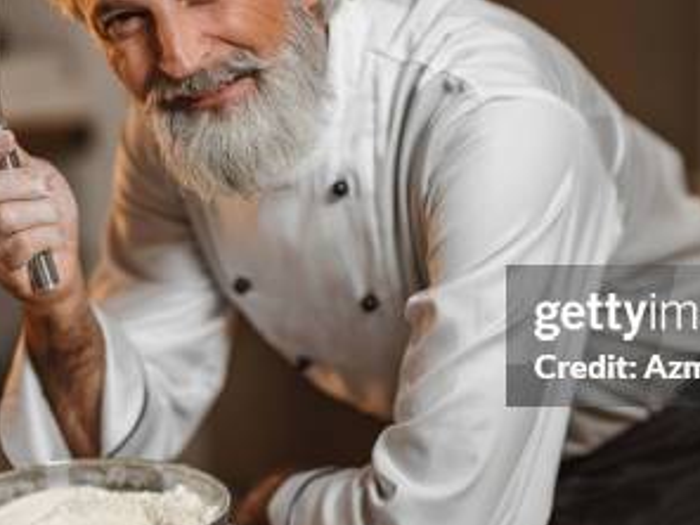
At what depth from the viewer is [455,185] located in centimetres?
136

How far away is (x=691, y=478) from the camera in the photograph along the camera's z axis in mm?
1720

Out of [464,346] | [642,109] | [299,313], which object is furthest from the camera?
[642,109]

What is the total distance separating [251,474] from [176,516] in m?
1.98

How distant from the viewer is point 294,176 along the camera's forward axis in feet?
4.88

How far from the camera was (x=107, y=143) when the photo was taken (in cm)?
339

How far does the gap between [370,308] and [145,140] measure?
29cm

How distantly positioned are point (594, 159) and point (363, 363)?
30 centimetres

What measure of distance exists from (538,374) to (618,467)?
39 cm

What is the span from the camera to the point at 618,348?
5.40 feet

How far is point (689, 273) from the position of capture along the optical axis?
5.68ft

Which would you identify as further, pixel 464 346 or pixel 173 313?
pixel 173 313

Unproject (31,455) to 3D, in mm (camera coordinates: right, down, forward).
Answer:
(-287, 174, 1533)

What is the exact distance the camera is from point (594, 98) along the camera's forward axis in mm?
1587

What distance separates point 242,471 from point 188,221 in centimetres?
165

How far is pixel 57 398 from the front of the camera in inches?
60.6

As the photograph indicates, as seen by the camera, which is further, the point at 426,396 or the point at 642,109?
the point at 642,109

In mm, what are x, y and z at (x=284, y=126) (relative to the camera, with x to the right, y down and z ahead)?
(-55, -115, 1415)

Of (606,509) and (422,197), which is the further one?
(606,509)

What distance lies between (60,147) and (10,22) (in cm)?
34

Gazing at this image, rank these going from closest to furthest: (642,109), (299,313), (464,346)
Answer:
(464,346) < (299,313) < (642,109)

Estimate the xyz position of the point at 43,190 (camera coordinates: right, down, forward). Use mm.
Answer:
(-239, -56, 1314)

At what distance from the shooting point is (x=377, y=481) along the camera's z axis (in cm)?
135
